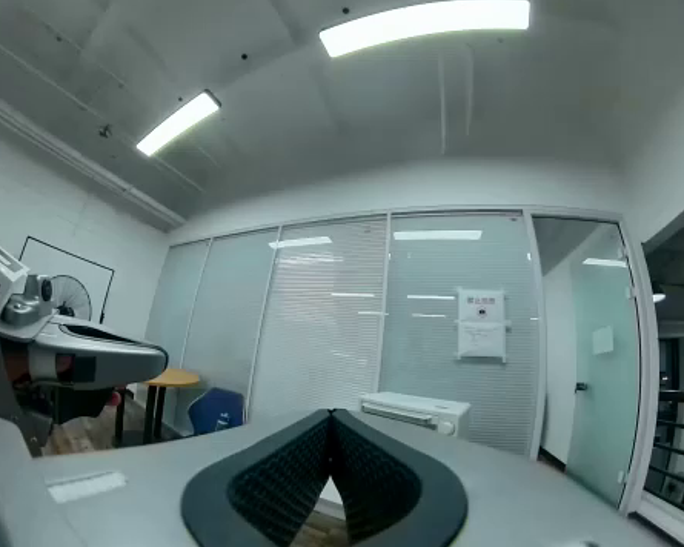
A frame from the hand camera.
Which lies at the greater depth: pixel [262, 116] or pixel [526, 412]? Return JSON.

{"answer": "pixel [262, 116]"}

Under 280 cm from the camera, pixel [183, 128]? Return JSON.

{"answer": true}

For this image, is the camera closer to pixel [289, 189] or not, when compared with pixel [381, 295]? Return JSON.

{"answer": false}

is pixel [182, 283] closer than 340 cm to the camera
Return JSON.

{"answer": true}

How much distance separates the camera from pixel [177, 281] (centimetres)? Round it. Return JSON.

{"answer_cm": 270}

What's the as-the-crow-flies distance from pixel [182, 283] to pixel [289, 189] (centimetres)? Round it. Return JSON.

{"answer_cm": 183}

